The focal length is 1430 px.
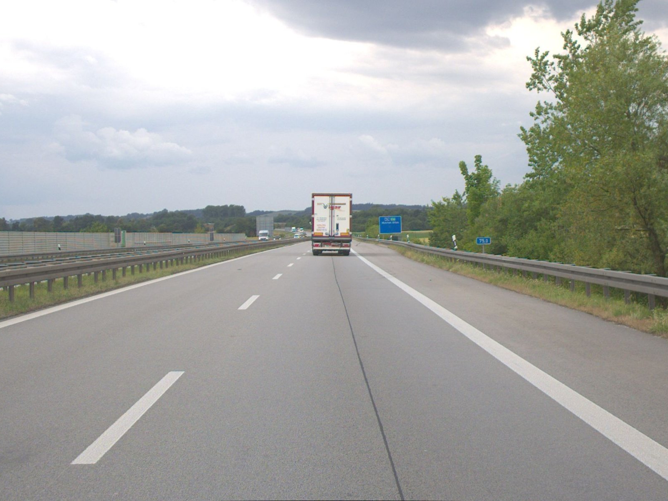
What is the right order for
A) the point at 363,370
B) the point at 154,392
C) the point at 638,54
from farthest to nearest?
the point at 638,54 → the point at 363,370 → the point at 154,392

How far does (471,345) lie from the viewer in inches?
741

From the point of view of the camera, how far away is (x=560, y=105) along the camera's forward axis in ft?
157

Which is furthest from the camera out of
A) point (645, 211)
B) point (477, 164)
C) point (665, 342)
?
point (477, 164)

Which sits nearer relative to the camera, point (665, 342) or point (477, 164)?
point (665, 342)

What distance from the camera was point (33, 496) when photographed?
815 cm

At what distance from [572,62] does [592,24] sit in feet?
5.39

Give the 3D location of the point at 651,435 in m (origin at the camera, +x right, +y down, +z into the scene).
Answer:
(2.33, 1.35, 10.50)

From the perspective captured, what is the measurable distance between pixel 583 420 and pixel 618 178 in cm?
2640

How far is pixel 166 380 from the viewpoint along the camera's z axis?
14.2 meters

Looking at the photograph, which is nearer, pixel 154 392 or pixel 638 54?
pixel 154 392

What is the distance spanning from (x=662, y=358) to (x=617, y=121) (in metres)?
22.4

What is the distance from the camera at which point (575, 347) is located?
1832cm

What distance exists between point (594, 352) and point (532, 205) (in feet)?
141

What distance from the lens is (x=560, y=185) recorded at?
49.4m

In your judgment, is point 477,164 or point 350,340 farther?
point 477,164

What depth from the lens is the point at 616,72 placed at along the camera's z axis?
3828 centimetres

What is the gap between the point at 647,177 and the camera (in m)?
36.8

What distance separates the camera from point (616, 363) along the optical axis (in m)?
16.1

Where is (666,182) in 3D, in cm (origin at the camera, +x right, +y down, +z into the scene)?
(861, -175, 3711)

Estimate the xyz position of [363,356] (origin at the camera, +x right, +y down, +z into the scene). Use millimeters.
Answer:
(342, 1252, 16948)

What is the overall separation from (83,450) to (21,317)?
14520mm

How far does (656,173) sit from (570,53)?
12.6 meters
